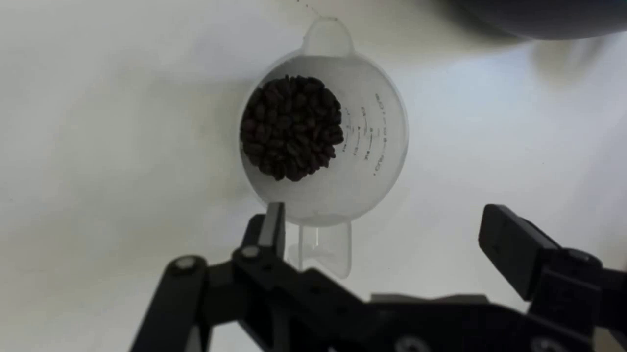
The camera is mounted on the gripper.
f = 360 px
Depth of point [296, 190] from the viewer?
23.6 cm or so.
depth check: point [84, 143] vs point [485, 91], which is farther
It would be point [485, 91].
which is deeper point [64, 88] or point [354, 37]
I think point [354, 37].
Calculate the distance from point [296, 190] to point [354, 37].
roughly 11.4 cm
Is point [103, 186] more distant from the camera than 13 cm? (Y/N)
Y.
